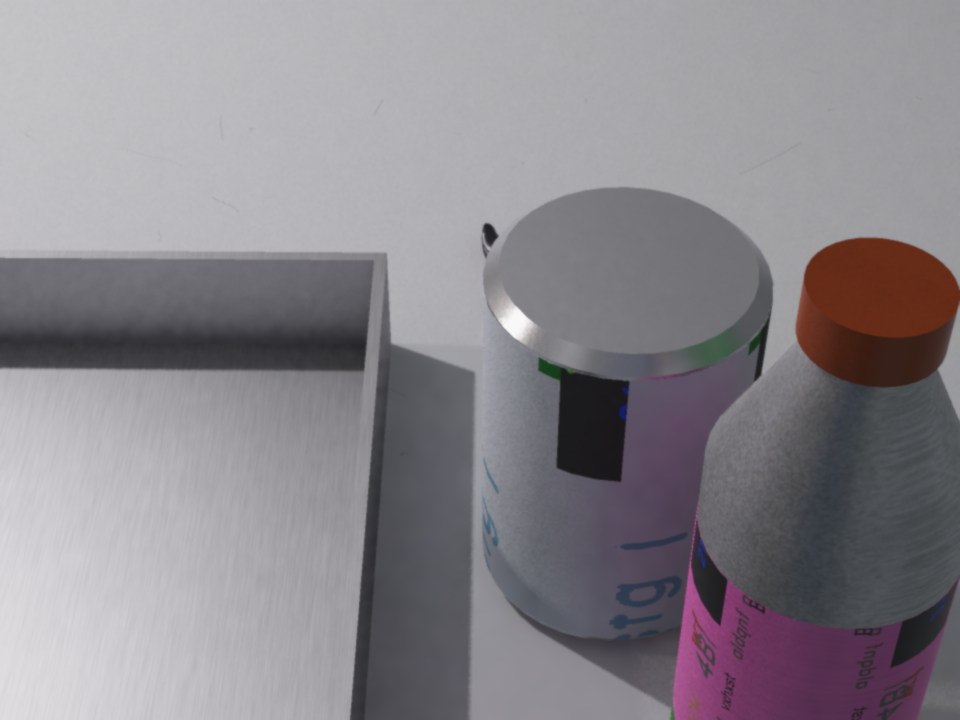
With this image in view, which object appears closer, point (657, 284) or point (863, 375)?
point (863, 375)

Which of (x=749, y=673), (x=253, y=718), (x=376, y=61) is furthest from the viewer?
(x=376, y=61)

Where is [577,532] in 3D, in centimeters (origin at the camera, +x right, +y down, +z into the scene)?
(2.6, 4.6, 44.5)

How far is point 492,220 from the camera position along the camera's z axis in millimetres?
619

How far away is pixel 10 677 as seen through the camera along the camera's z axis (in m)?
0.47

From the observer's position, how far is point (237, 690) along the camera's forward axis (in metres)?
0.46

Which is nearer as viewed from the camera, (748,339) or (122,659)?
(748,339)

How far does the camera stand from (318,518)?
508 millimetres

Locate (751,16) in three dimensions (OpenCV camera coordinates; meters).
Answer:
(0.116, -0.147, 0.722)

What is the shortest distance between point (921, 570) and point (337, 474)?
8.75 inches

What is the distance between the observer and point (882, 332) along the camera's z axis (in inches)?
12.52

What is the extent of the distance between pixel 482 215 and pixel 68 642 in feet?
0.75

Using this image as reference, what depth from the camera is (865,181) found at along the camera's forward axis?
0.64 metres

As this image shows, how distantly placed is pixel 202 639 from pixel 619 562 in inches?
4.75

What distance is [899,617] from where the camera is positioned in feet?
1.16

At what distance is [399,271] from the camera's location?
1.961ft

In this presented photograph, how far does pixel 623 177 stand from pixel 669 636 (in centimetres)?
21.7
